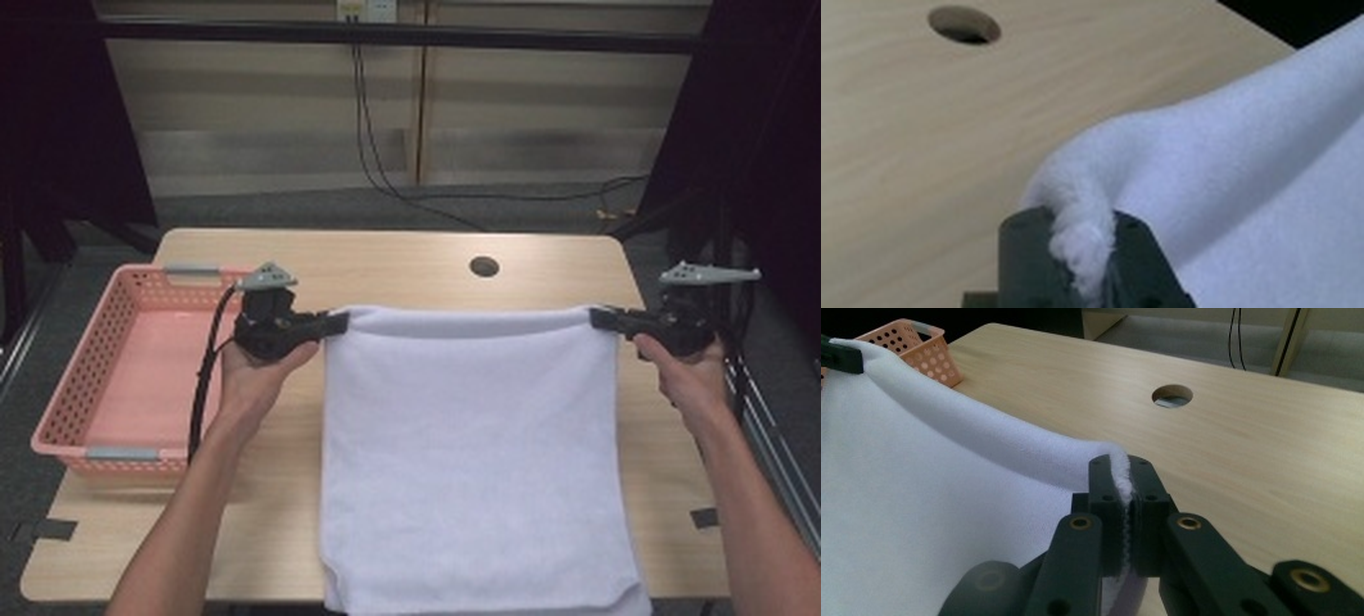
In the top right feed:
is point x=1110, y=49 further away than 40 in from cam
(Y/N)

N

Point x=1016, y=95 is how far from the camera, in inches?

approximately 14.5 in

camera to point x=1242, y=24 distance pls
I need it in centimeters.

approximately 55.8 cm

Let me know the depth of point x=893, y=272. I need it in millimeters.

approximately 244 mm

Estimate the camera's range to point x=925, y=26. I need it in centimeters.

approximately 39.4 cm

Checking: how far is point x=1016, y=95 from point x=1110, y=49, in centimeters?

approximately 10.5 cm

